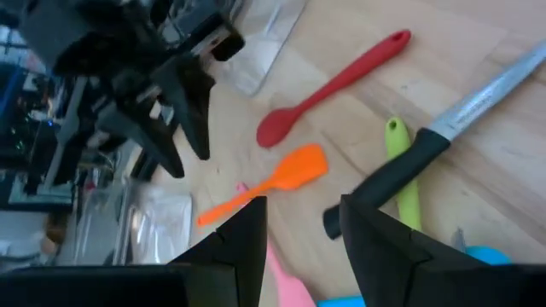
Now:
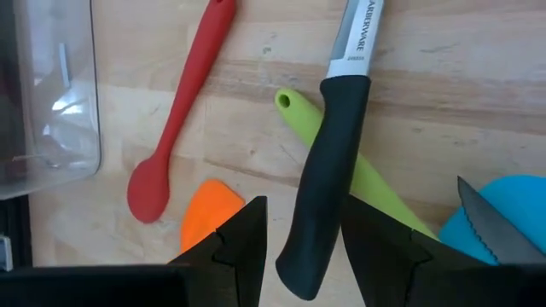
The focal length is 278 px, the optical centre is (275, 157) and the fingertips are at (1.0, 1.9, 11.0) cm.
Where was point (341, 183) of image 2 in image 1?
[390, 192]
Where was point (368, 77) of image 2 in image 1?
[450, 142]
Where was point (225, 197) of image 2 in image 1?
[318, 160]
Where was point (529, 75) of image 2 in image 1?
out of view
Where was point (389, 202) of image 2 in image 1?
[409, 220]
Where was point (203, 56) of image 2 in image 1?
[362, 68]
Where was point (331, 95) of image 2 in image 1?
[419, 139]
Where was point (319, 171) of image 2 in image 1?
[381, 175]
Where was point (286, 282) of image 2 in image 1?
[324, 220]
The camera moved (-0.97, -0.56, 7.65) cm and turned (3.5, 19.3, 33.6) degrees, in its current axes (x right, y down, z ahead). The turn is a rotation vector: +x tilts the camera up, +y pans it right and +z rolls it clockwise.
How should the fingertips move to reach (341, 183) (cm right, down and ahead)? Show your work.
Same point in image 1: (390, 192)
Lens distortion: small
Without the rotation = (390, 192) rotated by (-3.5, -19.3, -33.6) degrees = (300, 166)
Disparity in x = 300 - 341 = -41 px
Pixels from centre = 300 - 275 = 25 px
Depth = (focal length * move right - pixels from centre * move ahead) / disparity = (278 * (-0.97) - 25 * 7.65) / (-41) = (-269.66 - 191.25) / (-41) = -460.91 / (-41) = 11.2 cm
Right of the camera = (x - centre x) * depth / focal length = (341 - 275) * 11.2 / 278 = 2.7 cm
Down from the camera = (y - centre y) * depth / focal length = (183 - 157) * 11.2 / 278 = 1.0 cm
Offset = (right, down, depth) - fingertips = (2.7, 1.0, 11.2) - (1.0, 1.9, 11.0) = (1.7, -0.9, 0.2) cm
Between the fingers? maybe
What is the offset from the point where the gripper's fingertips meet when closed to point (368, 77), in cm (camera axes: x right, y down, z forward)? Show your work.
Same point in image 1: (450, 142)
Lens distortion: small
Without the rotation = (450, 142) rotated by (-3.5, -19.3, -33.6) degrees = (315, 102)
Disparity in x = 315 - 368 = -53 px
Pixels from centre = 315 - 275 = 40 px
Depth = (focal length * move right - pixels from centre * move ahead) / disparity = (278 * (-0.97) - 40 * 7.65) / (-53) = (-269.66 - 306) / (-53) = -575.66 / (-53) = 10.9 cm
Right of the camera = (x - centre x) * depth / focal length = (368 - 275) * 10.9 / 278 = 3.6 cm
Down from the camera = (y - centre y) * depth / focal length = (77 - 157) * 10.9 / 278 = -3.1 cm
Offset = (right, down, depth) - fingertips = (3.6, -3.1, 10.9) - (1.0, 1.9, 11.0) = (2.6, -5.0, -0.1) cm
Between the fingers? no
